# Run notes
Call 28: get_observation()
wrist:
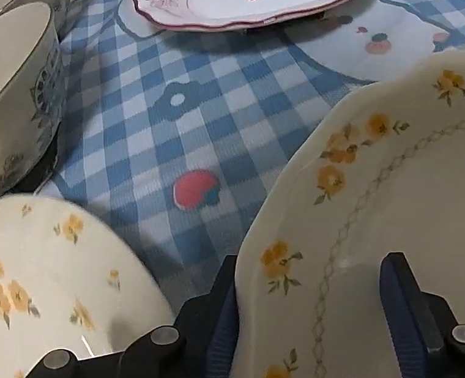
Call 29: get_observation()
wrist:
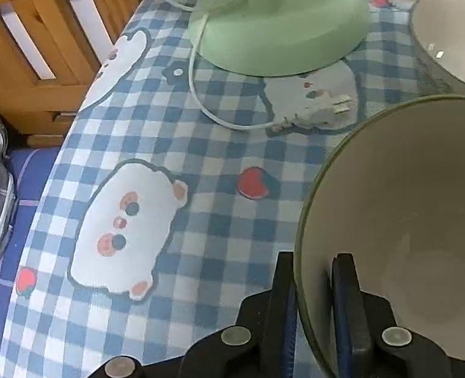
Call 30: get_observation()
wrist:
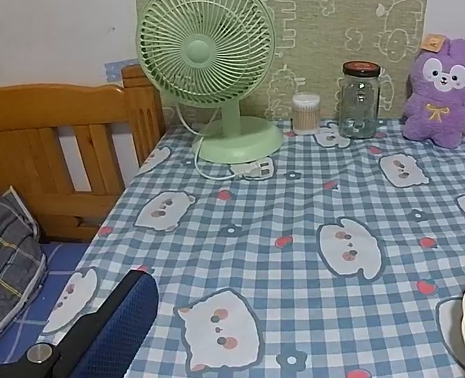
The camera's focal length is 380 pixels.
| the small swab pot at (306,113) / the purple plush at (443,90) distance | 27.0 cm |
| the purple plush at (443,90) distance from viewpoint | 60.7 cm |
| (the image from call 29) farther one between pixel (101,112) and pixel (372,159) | pixel (101,112) |
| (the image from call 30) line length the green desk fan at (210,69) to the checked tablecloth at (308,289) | 34.0 cm |
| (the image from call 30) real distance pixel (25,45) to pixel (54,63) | 10.3 cm |
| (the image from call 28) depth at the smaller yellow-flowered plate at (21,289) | 15.3 cm |
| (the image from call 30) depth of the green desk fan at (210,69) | 53.9 cm |
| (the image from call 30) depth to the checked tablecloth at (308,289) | 40.3 cm |
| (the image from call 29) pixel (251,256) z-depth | 23.3 cm |
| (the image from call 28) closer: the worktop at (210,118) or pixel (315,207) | pixel (315,207) |
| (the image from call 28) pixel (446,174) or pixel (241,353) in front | pixel (241,353) |
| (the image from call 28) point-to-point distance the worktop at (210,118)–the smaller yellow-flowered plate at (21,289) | 12.9 cm |
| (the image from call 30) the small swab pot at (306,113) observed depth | 70.9 cm |
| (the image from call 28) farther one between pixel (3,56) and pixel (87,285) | pixel (3,56) |
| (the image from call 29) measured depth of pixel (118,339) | 22.1 cm |
